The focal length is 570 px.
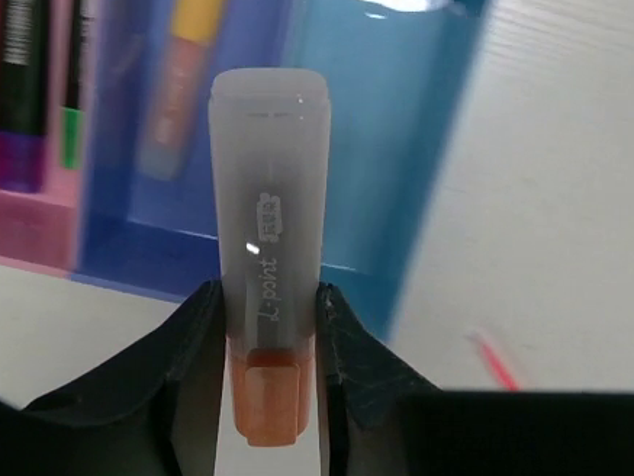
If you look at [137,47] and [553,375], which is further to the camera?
[553,375]

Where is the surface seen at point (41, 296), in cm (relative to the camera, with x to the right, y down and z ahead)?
(-16.6, 3.5, 33.5)

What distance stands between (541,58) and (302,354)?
0.229 metres

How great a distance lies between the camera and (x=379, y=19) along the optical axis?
0.283m

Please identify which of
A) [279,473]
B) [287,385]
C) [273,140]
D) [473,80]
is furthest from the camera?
[279,473]

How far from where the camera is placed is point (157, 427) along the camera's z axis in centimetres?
7.3

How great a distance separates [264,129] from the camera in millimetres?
109

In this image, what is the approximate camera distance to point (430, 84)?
291mm

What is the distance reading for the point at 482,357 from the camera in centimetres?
34.8

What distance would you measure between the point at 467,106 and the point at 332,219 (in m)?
0.093

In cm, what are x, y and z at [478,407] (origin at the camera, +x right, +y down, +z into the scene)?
(1.0, 1.0, 3.4)

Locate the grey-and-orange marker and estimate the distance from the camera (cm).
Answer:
[270, 185], 11.4 cm

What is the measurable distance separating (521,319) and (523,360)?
0.028 meters

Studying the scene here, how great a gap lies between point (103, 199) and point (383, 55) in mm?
156

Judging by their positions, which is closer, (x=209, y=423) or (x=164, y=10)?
(x=209, y=423)

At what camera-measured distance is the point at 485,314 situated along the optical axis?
1.113 ft

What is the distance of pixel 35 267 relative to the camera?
24.8 cm

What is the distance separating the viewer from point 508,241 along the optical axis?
12.78 inches
